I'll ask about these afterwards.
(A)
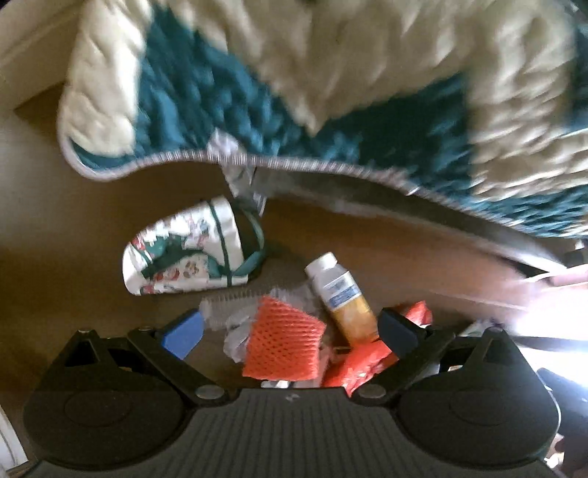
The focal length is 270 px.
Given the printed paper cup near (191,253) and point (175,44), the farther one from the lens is the printed paper cup near (191,253).
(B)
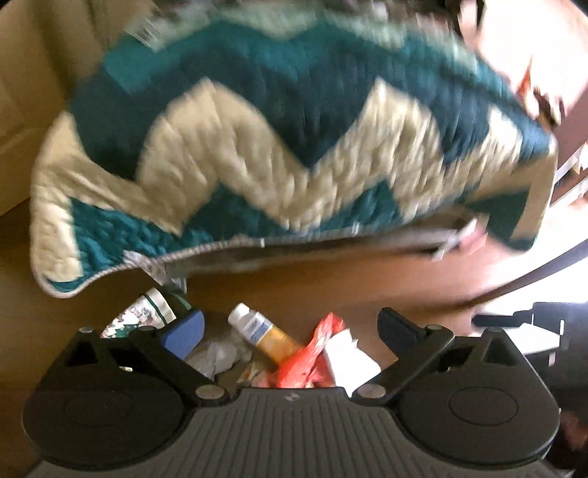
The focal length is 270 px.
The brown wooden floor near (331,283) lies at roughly 21.1 in from the camera.
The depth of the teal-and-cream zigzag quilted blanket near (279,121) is 7.3 in.
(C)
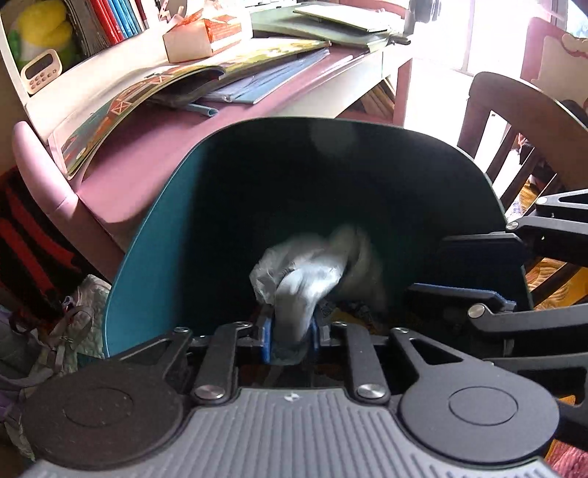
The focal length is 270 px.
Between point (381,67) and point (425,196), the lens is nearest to point (425,196).
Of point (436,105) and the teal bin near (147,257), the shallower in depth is the teal bin near (147,257).
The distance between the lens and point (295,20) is 16.2 in.
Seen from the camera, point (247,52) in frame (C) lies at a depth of 11.8 in.
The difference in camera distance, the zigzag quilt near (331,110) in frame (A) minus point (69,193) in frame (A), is -10.4 in.
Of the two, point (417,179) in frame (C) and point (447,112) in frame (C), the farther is point (447,112) in frame (C).
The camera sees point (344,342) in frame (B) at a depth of 18.1 in.
